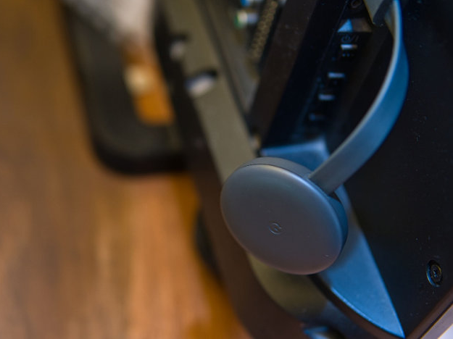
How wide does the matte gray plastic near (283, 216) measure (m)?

That'd be about 0.051m.

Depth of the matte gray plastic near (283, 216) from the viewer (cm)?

It's about 28.4cm away.

